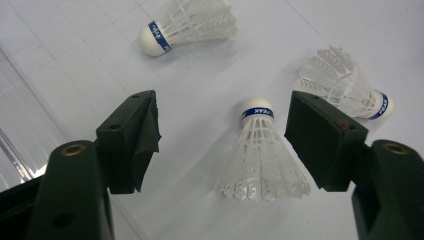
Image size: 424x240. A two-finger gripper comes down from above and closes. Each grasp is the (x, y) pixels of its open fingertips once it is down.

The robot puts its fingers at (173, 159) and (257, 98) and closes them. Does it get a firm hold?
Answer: No

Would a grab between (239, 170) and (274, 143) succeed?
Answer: No

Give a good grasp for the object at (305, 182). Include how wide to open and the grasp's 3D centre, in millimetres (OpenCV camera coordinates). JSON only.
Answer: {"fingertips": [[198, 152], [315, 155]], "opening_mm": 88, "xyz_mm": [35, 25, 159]}

